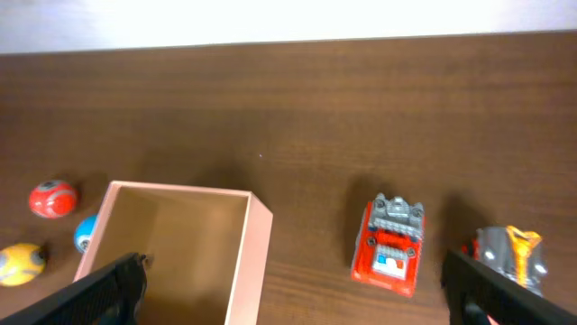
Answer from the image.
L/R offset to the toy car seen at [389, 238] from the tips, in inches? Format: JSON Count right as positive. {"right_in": 4.2}
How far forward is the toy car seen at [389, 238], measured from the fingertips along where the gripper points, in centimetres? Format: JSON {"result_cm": 17.2}
